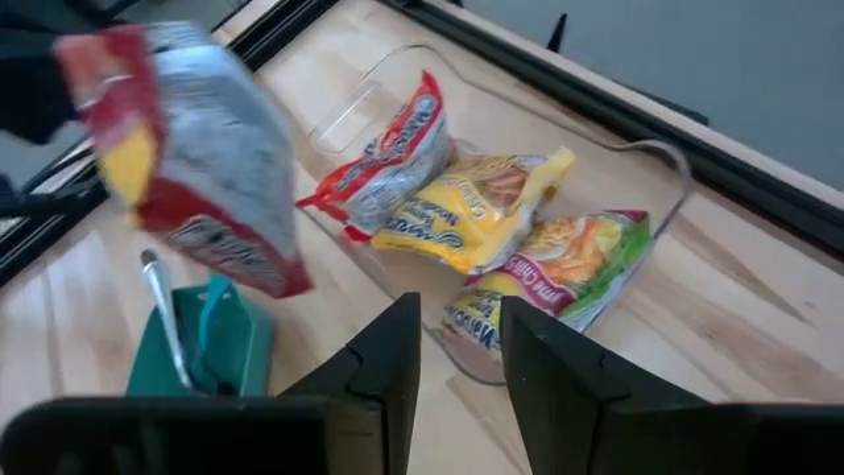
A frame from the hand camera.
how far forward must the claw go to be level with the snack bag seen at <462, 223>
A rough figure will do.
Approximately 18 centimetres.
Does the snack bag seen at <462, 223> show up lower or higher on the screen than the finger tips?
In the camera image, the snack bag seen at <462, 223> appears higher than the finger tips.
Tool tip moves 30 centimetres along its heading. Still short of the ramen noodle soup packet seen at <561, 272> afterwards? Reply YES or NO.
NO.
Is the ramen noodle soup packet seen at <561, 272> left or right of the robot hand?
I'm going with right.
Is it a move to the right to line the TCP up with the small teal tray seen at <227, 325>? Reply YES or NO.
NO.
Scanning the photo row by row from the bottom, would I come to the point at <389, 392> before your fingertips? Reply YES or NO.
YES.
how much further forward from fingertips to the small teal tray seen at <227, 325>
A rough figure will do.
Around 24 centimetres to go.
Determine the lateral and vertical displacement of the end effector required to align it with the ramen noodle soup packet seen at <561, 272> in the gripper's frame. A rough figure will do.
It's 7 centimetres right and 5 centimetres down in the gripper's frame.
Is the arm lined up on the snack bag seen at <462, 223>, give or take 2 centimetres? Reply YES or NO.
NO.
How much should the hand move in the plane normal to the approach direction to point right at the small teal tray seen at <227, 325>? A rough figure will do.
To line the gripper up with the small teal tray seen at <227, 325> in its own frame, it should move 19 centimetres left and 15 centimetres down.
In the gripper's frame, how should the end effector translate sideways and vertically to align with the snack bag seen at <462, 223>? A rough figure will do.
In the gripper's frame, pointing the fingers straight at the snack bag seen at <462, 223> calls for a shift of 2 centimetres right and 4 centimetres down.
